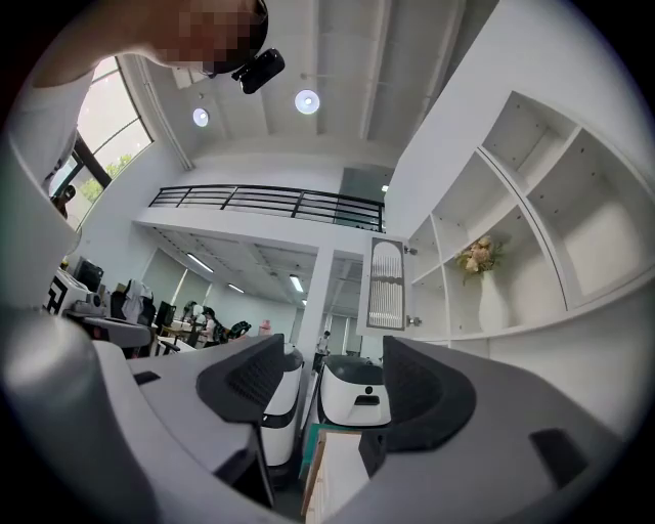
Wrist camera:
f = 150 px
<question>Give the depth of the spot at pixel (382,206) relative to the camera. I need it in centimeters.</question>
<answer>281.4 cm.</answer>
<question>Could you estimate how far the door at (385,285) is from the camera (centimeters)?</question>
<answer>About 84.2 cm from the camera.</answer>
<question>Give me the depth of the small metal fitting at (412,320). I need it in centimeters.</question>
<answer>Roughly 74.6 cm from the viewpoint.</answer>
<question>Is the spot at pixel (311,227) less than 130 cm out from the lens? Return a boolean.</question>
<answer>False</answer>
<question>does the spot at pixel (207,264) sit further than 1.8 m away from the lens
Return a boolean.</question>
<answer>True</answer>
